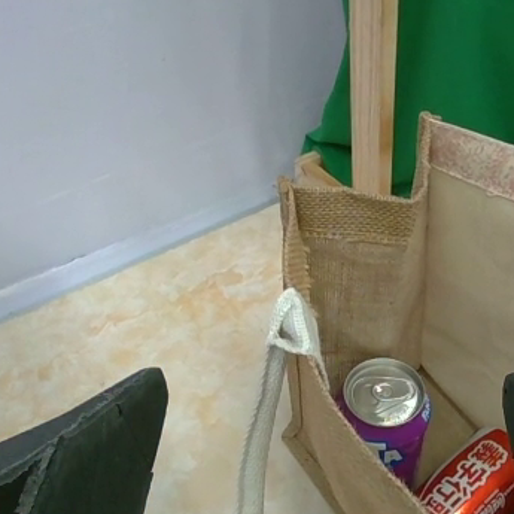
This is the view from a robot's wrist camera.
<question>Which direction, right or left from the camera's perspective, does the purple can located at (386, 413) travel if someone pushes it directly away from the red can located at (480, 493)?</question>
<answer>Left</answer>
<question>After a left-right flip of the image, is the purple can located at (386, 413) to the right or left of the red can located at (480, 493)?</question>
<answer>Right</answer>
